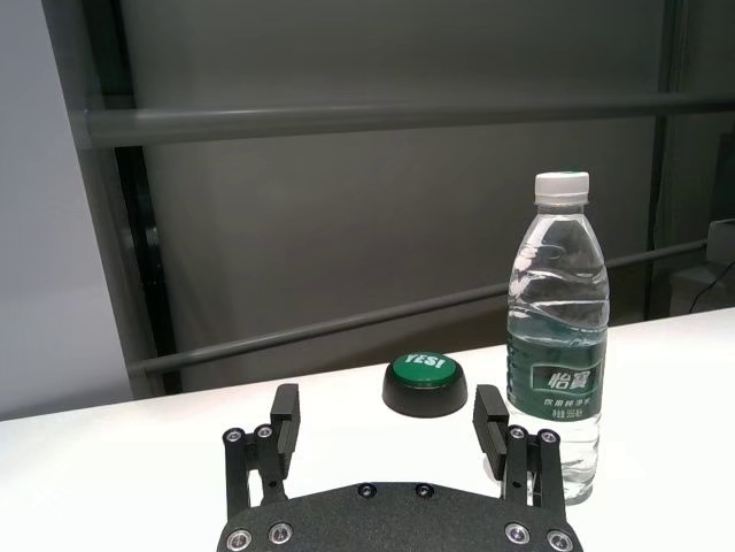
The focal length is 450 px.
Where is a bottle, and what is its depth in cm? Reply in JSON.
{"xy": [557, 290], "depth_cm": 27.6}
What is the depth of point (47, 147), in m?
0.425
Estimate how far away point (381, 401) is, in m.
0.453
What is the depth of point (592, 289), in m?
0.276
